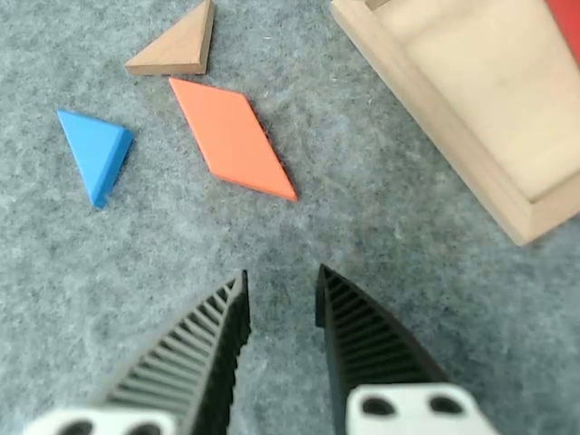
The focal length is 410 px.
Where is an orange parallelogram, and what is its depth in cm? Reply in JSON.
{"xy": [231, 136], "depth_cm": 16.8}
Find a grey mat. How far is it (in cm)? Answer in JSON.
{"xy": [381, 236], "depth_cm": 15.9}
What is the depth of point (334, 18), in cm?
17.5
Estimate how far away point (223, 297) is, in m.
0.117
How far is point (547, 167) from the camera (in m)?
0.156
